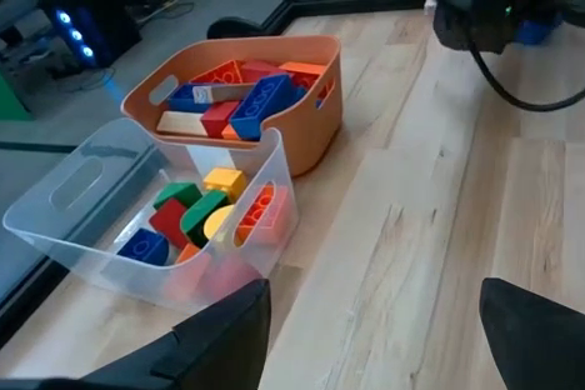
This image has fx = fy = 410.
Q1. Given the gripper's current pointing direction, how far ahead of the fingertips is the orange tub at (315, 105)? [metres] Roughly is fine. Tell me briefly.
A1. 0.28 m from the fingertips.

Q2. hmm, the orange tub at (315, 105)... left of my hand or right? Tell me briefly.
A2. Left, that's it.

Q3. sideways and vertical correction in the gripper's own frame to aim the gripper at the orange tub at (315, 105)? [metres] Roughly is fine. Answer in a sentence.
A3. Go 0.03 m left and 0.04 m up.

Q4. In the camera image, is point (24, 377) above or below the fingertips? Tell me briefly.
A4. In the camera image, point (24, 377) is below the fingertips.

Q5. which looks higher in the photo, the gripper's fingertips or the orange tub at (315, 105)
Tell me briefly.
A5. In the photo, the orange tub at (315, 105) appears higher than the gripper's fingertips.

